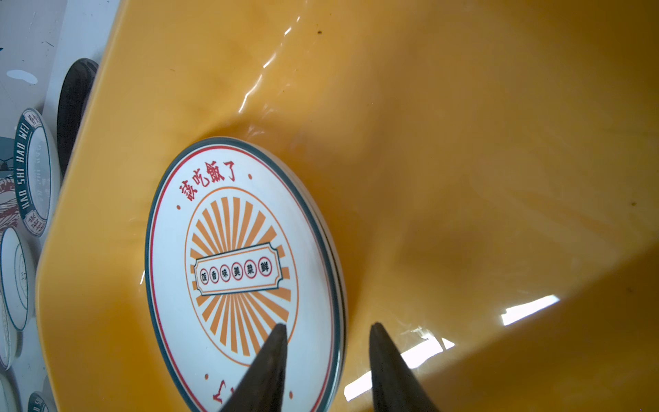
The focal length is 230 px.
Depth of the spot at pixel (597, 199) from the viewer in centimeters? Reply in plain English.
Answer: It's roughly 8.5 cm from the lens.
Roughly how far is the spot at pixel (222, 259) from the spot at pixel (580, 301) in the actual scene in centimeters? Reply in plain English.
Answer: It's about 18.5 cm.
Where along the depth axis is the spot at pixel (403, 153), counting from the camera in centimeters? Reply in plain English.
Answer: Around 11.7 cm.
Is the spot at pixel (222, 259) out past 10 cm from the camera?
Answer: Yes.
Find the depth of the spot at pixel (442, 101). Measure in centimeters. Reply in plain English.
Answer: 10.7 cm from the camera.
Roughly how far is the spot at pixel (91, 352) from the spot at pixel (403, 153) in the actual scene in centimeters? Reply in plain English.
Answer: 27.6 cm
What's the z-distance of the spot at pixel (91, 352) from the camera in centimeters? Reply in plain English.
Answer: I'd estimate 18.6 cm.
